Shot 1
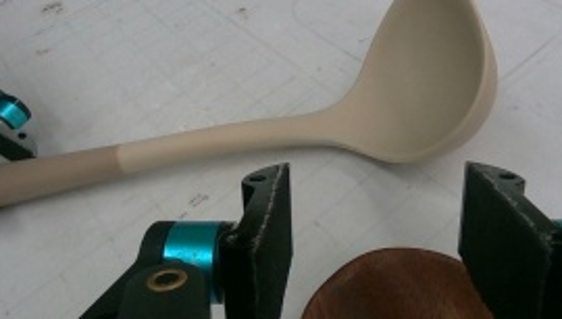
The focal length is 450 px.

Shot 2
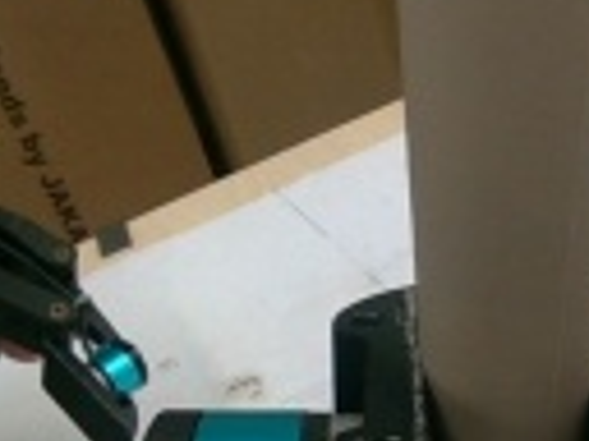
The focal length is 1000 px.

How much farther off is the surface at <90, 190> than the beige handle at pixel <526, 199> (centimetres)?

193.7cm

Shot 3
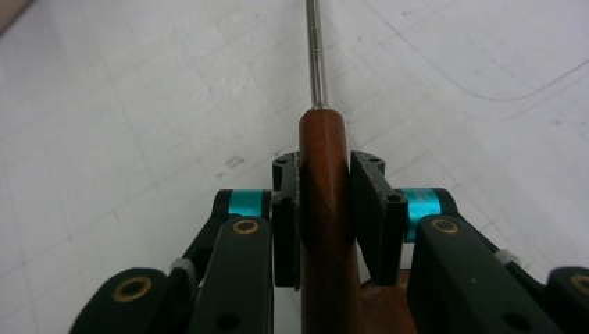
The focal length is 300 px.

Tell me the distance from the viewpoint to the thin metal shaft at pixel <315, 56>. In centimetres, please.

15.6cm

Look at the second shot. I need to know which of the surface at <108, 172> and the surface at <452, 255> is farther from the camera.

the surface at <108, 172>

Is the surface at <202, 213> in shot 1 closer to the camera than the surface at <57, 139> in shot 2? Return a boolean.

true

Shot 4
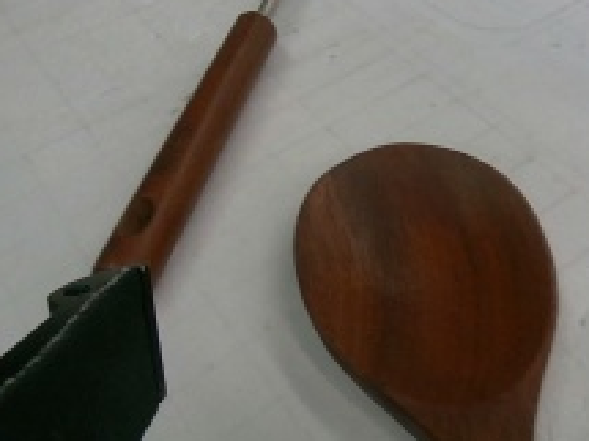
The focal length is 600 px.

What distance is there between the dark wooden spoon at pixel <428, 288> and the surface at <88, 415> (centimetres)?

10.5cm

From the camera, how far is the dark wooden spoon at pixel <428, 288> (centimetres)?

16.0cm

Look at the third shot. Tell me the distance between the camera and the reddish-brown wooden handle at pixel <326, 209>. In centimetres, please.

9.2cm

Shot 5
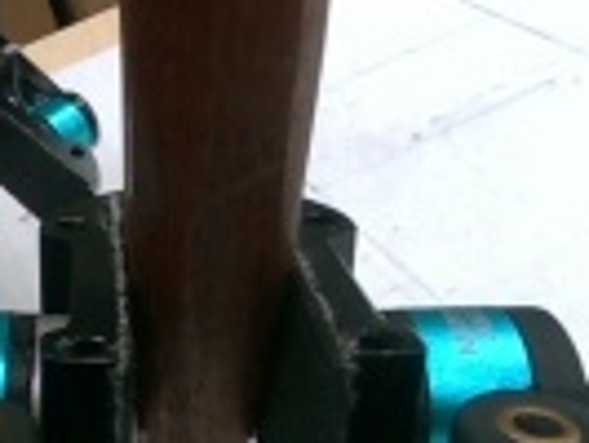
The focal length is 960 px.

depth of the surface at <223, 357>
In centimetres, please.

9.3cm

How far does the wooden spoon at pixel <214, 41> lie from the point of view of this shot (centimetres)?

7.6cm

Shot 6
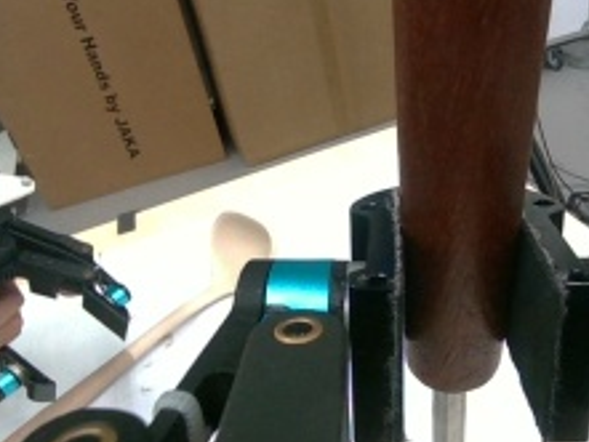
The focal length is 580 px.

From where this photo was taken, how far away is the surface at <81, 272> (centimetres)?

41.8cm

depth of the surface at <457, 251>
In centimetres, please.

8.8cm

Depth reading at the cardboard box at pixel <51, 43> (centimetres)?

187.5cm

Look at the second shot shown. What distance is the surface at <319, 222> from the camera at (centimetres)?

53.7cm

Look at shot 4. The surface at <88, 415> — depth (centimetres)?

7.5cm

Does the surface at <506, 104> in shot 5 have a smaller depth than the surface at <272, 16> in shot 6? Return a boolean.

true

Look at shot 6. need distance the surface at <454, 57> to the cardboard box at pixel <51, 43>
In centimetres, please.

201.5cm

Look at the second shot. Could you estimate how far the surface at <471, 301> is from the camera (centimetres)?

7.9cm

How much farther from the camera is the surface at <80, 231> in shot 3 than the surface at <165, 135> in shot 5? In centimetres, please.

6.4cm

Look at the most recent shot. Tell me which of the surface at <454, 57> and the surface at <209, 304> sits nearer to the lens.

the surface at <454, 57>

